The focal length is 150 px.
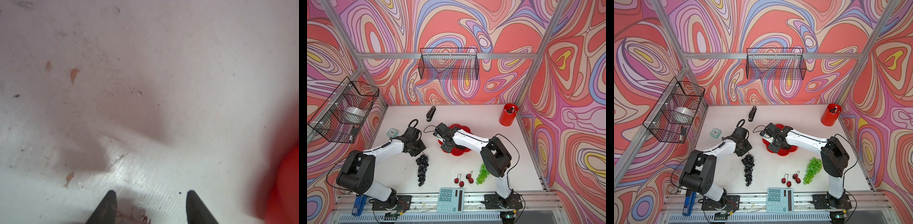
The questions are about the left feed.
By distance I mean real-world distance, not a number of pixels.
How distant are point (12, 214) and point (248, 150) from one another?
0.638 ft

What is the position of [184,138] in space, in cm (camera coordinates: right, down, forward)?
(2.8, 2.0, 12.3)

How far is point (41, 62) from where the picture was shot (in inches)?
3.18

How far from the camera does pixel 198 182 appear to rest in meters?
0.143

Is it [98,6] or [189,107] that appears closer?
[98,6]

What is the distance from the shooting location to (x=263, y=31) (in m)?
0.119

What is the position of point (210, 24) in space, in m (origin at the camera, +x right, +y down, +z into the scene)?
(0.041, -0.055, 0.103)

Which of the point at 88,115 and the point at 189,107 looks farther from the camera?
the point at 189,107

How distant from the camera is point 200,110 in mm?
120

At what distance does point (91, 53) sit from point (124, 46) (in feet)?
0.061

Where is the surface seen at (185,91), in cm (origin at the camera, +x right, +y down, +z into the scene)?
(2.6, -1.4, 11.2)

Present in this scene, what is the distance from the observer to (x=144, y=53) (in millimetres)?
96

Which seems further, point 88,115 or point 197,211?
point 88,115

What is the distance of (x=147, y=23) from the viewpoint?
3.60 inches

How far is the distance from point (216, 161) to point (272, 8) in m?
0.124

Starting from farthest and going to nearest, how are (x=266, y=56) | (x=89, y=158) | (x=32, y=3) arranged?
(x=266, y=56), (x=89, y=158), (x=32, y=3)

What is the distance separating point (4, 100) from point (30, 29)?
0.120 ft

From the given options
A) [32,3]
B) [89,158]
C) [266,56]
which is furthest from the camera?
[266,56]

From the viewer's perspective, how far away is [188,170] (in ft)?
0.442

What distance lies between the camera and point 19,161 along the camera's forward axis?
0.295 ft

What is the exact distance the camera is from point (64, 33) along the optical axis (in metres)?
0.080

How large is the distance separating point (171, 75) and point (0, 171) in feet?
0.378

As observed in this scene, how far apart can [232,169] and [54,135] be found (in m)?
0.156
